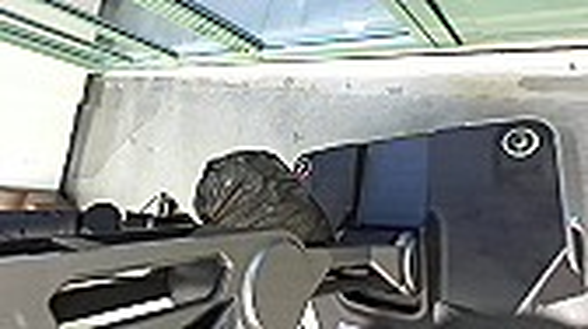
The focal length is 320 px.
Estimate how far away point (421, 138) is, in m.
0.703
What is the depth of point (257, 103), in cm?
160.2
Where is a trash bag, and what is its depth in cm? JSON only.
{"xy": [253, 194], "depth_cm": 61.1}
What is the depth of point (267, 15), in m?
1.428
